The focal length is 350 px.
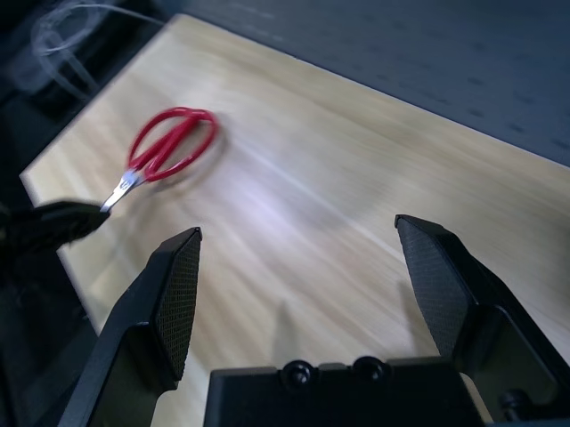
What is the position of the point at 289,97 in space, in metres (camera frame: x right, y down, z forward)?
(0.008, -0.095, 0.289)

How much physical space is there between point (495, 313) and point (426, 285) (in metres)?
0.029

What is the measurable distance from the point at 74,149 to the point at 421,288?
0.392 metres

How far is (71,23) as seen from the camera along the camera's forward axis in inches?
25.44

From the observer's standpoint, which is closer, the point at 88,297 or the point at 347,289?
the point at 347,289

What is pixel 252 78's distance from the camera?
0.316 meters

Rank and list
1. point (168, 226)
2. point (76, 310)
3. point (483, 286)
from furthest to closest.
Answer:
1. point (76, 310)
2. point (168, 226)
3. point (483, 286)

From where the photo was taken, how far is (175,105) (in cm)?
34.3

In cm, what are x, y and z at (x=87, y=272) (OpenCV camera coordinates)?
(-16.0, 5.0, 29.0)

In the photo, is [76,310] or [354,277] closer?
[354,277]

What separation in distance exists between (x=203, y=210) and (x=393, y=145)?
14.5 centimetres

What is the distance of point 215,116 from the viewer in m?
0.314

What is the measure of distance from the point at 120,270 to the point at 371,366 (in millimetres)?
256

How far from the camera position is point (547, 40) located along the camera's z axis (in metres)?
0.143

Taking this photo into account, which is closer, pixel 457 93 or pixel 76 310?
pixel 457 93

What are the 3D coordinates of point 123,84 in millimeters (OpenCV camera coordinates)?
(-180, -146, 400)

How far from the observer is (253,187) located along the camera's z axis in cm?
26.2

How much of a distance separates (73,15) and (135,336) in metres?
0.788

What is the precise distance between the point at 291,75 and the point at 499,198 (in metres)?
0.188

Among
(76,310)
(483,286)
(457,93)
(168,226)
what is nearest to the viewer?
(483,286)

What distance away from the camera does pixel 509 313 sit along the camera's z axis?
2.97 inches

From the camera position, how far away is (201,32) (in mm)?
384

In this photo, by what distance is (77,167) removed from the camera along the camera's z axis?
36.3 cm
